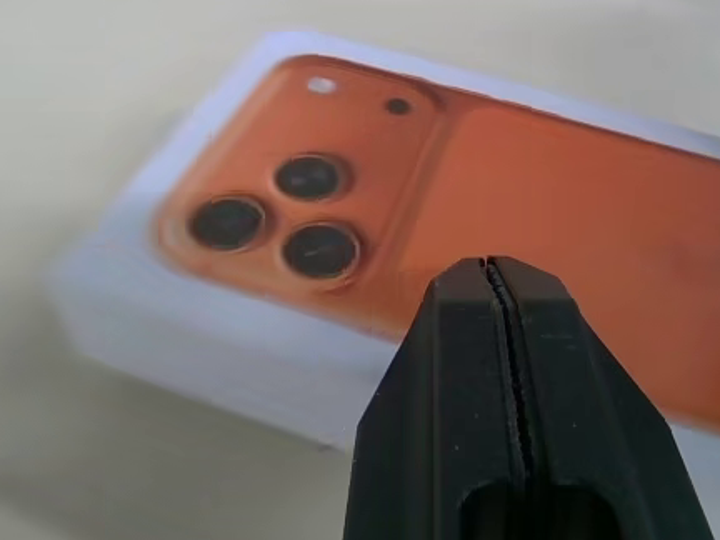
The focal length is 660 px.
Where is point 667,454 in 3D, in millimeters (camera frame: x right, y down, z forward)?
(29, 18, 61)

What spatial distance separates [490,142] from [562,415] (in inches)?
3.37

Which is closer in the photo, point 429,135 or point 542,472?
point 542,472

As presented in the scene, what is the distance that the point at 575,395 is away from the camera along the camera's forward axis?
0.063m

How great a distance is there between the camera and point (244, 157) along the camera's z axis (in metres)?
0.133

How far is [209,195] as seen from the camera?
126 mm

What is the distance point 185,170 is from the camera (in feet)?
0.426

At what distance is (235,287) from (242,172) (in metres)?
0.027

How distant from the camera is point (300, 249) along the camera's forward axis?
0.390 feet

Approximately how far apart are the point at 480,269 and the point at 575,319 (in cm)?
1.8

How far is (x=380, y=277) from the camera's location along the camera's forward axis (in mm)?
114

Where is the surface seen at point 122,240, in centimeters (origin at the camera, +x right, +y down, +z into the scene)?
(-4.2, -0.5, 12.1)

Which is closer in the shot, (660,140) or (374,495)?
(374,495)

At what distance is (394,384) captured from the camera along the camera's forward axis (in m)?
0.070

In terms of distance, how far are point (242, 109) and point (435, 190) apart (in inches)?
1.83

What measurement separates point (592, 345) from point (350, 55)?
0.347 feet

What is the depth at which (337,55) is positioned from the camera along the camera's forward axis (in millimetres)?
152

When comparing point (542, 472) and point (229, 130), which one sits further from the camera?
point (229, 130)

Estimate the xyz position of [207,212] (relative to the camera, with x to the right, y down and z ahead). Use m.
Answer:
(-0.028, -0.011, 0.124)

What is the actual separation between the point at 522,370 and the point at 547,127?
0.087 meters

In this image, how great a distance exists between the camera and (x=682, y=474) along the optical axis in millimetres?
59
